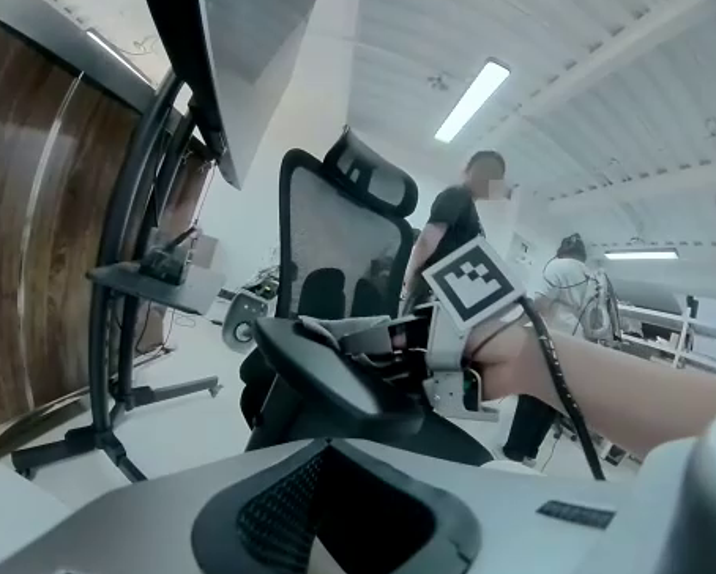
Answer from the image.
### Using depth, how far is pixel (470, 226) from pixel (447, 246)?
approximately 14.2cm

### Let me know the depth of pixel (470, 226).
approximately 96.1cm

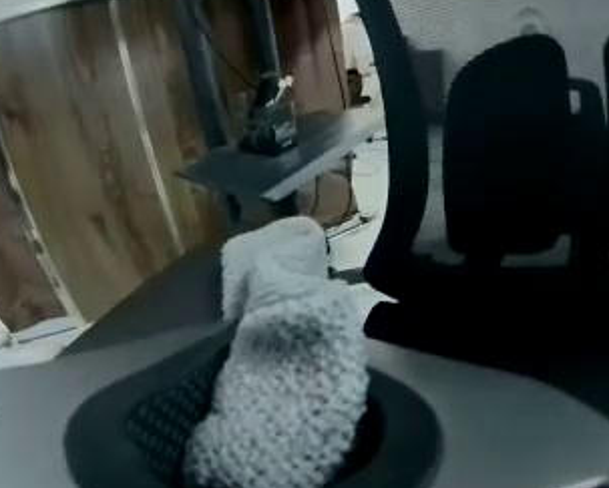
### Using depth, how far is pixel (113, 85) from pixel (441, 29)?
approximately 70.2cm

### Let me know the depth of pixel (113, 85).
approximately 57.0cm

